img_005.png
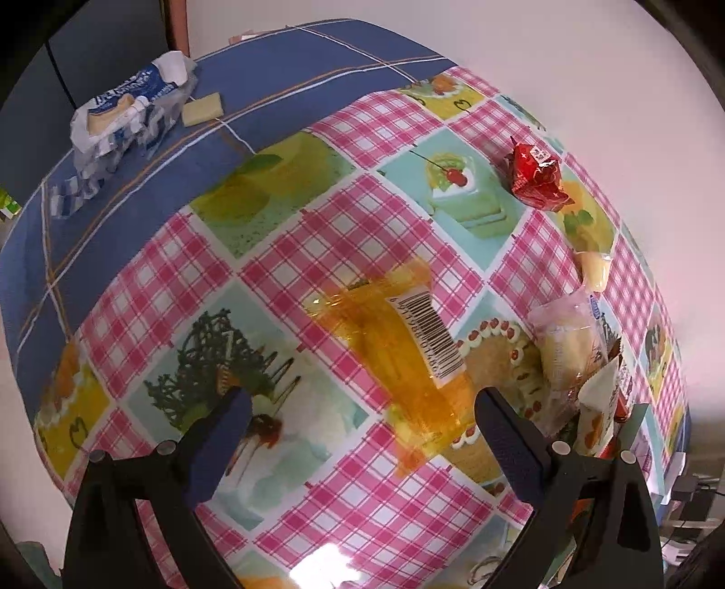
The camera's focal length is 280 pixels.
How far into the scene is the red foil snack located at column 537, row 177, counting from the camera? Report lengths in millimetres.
190

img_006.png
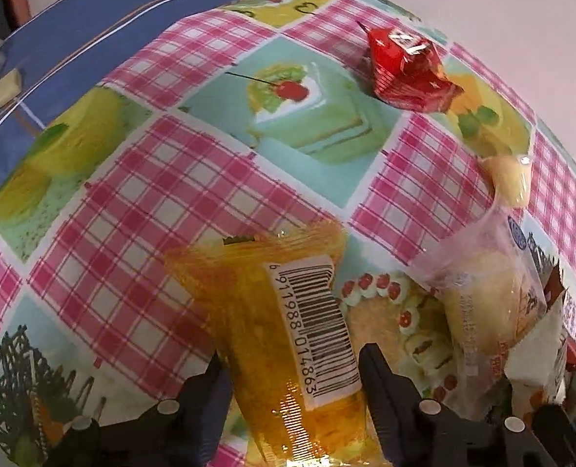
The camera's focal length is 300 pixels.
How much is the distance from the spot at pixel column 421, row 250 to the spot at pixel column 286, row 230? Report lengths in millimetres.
77

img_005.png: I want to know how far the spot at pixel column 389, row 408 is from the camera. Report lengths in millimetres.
159

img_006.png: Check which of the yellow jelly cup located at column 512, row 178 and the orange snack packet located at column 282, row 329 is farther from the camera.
yellow jelly cup

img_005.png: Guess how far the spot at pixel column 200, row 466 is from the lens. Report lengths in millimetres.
61

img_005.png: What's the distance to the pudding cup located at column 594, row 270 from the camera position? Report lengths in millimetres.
194

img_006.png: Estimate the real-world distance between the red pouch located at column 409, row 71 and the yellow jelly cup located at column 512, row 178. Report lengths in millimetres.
102

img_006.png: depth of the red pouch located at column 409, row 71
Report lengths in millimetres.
162

